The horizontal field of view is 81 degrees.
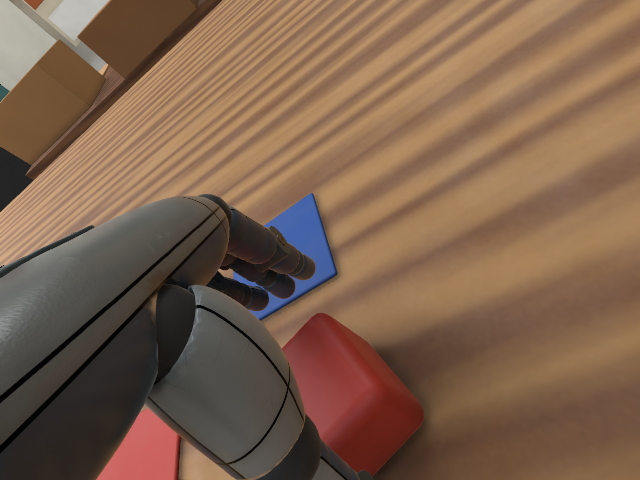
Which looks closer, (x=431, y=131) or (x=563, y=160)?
(x=563, y=160)

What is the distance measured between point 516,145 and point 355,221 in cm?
12.3

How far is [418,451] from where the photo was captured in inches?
7.29

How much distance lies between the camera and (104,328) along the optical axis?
0.062m

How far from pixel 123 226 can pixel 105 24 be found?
6.159 ft

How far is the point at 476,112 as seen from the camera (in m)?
0.283

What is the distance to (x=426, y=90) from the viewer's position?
33.1 centimetres

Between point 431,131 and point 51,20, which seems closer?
point 431,131

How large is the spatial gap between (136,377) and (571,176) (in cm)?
23.9

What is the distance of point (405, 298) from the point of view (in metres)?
0.234

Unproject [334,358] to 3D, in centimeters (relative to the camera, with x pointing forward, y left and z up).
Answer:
(17.4, -0.7, -5.5)

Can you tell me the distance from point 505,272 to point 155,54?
1855 millimetres

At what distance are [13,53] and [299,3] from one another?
5.464 meters

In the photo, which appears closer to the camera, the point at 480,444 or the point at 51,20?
the point at 480,444

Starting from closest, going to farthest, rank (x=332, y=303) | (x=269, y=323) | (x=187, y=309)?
(x=187, y=309) → (x=332, y=303) → (x=269, y=323)

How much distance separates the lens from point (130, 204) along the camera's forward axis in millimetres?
623

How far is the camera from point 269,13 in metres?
0.748

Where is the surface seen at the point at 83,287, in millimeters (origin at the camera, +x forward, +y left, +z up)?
(65, 41, -8)

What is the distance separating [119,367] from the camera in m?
0.062

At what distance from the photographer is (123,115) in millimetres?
1053

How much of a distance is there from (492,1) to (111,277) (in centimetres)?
40.8

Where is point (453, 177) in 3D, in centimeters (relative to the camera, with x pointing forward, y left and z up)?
(26.3, -9.4, 4.4)

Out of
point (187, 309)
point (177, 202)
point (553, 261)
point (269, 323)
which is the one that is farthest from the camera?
point (269, 323)
